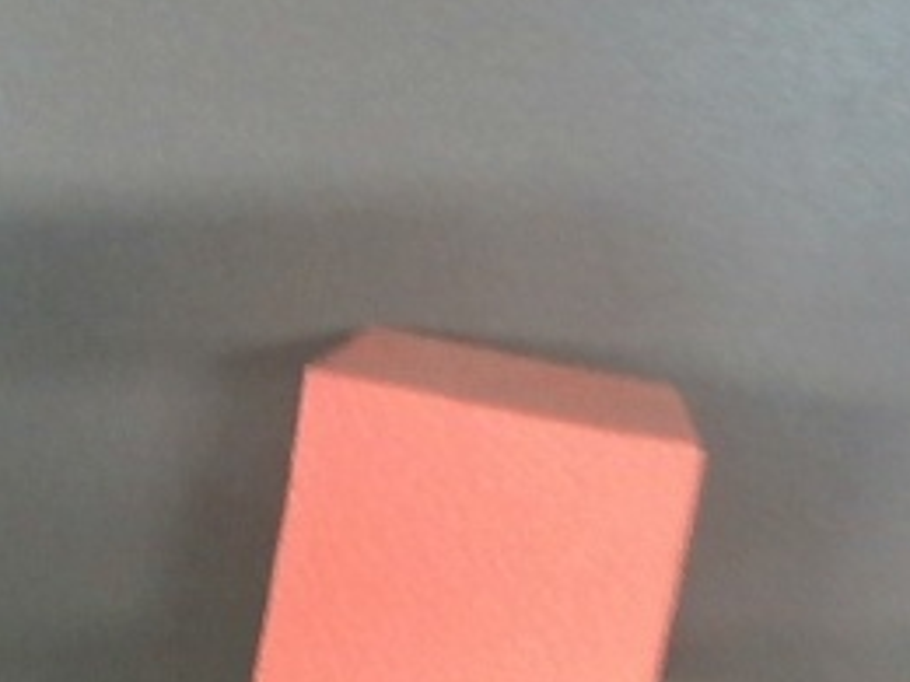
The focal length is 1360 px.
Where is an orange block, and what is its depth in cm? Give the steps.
Position in the image: (491, 508)
Opposite edges: (280, 531), (672, 605)
Size in pixels = sqrt((672 - 280)^2 + (605 - 531)^2) = 399 px
Actual size: about 5.7 cm
Distance from the camera = focal length * actual size / size in pixels = 1360 * 5.7 / 399 = 19.4 cm
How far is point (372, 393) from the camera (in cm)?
18.9
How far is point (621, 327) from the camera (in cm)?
25.0
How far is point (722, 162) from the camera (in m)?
0.244
